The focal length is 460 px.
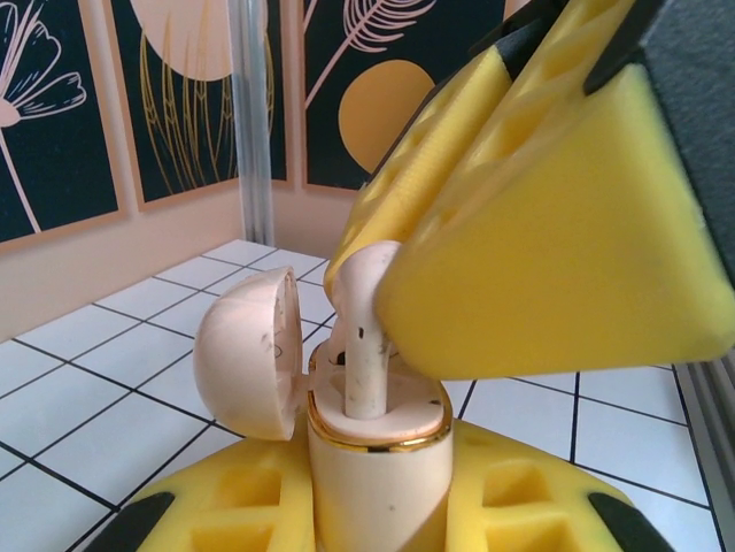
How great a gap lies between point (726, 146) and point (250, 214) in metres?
0.859

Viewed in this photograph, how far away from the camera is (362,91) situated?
71.8cm

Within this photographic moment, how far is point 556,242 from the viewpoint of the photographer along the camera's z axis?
4.9 cm

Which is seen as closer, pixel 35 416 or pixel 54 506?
pixel 54 506

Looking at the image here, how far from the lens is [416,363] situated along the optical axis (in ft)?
0.199

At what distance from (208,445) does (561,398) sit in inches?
13.45

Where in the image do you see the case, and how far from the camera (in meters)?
(381, 495), 0.059 meters

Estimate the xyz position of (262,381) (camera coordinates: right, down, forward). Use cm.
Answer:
(-1.4, 1.4, 6.0)

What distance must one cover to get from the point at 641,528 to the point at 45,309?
2.143ft

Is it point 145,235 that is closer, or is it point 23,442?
point 23,442

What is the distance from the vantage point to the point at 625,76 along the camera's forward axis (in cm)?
4.3

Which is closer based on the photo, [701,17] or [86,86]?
[701,17]

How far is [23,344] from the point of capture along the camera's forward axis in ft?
1.682

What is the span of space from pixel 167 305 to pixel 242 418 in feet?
1.958

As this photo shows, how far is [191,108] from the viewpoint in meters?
0.694

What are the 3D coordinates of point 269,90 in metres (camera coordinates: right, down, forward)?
(-0.165, -0.324, 0.780)

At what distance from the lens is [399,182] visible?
0.082 meters

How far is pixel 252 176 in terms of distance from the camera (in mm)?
830
